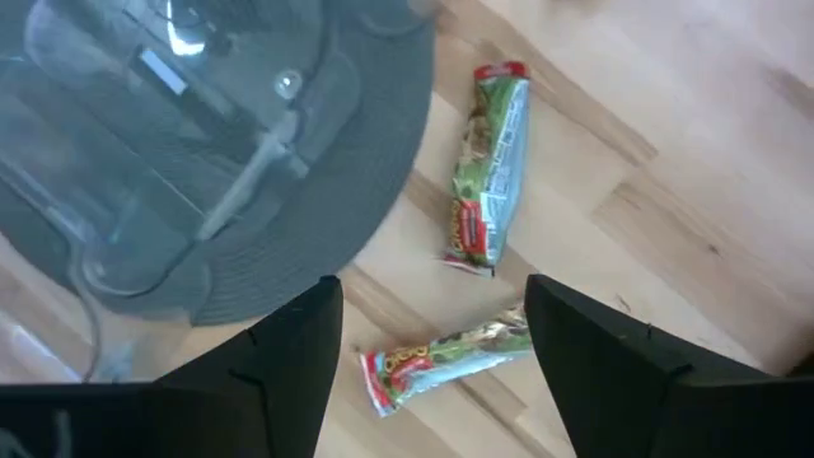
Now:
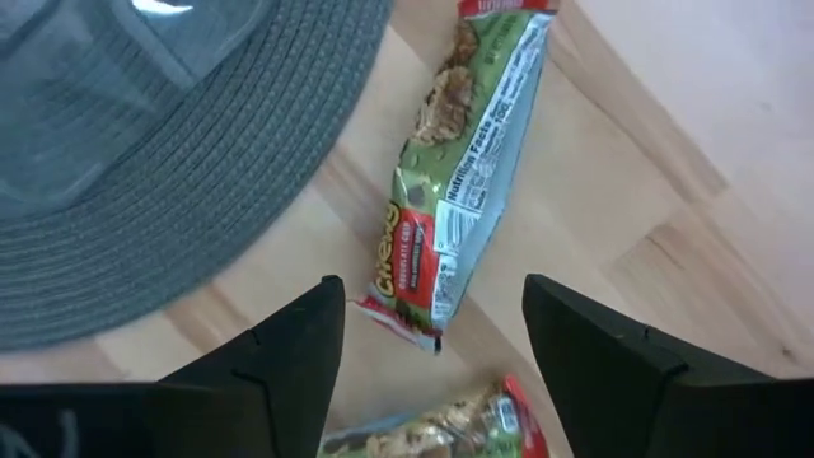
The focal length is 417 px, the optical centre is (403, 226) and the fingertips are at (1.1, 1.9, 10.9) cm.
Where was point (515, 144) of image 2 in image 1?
[520, 152]
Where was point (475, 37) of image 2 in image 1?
[486, 97]
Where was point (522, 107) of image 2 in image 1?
[520, 132]
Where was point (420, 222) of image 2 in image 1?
[472, 206]
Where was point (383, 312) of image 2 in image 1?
[458, 261]
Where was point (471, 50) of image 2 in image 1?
[485, 106]
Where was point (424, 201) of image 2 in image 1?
[472, 194]
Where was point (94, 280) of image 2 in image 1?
[284, 272]
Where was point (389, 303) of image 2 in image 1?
[461, 255]
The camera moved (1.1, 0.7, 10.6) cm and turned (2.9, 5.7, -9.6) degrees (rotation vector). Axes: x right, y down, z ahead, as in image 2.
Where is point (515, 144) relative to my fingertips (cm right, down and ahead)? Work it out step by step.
In image 1: (520, 152)
Lens distortion: small
With the camera's turn undone = (520, 152) rotated by (-2.9, -5.7, 9.6) degrees = (484, 191)
Shift in y = 191 - 144 = 47 px
Pixels from centre = 191 - 226 = -35 px
Depth = (focal length × move down - pixels from centre × move ahead) / shift = (417 × 0.7 - (-35) × 10.6) / 47 = (291.9 - (-371)) / 47 = 662.9 / 47 = 14.1 cm
Right of the camera = (x - centre x) × depth / focal length = (515 - 403) × 14.1 / 417 = 3.8 cm
Down from the camera = (y - centre y) × depth / focal length = (144 - 226) × 14.1 / 417 = -2.8 cm
From the fingertips = (right, down, depth) - fingertips = (3.8, -2.8, 14.1) - (1.1, 1.9, 10.9) = (2.7, -4.7, 3.2) cm
Is that point where the fingertips would close? no
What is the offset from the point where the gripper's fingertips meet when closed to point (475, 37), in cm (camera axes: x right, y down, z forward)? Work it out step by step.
In image 1: (486, 97)
Lens distortion: small
With the camera's turn undone = (486, 97) rotated by (-2.9, -5.7, 9.6) degrees = (461, 133)
Shift in y = 133 - 37 = 96 px
Pixels from centre = 133 - 226 = -93 px
Depth = (focal length × move down - pixels from centre × move ahead) / shift = (417 × 0.7 - (-93) × 10.6) / 96 = (291.9 - (-985.8)) / 96 = 1277.7 / 96 = 13.3 cm
Right of the camera = (x - centre x) × depth / focal length = (475 - 403) × 13.3 / 417 = 2.3 cm
Down from the camera = (y - centre y) × depth / focal length = (37 - 226) × 13.3 / 417 = -6.0 cm
From the fingertips = (right, down, depth) - fingertips = (2.3, -6.0, 13.3) - (1.1, 1.9, 10.9) = (1.2, -7.9, 2.4) cm
Is that point where the fingertips would close? no
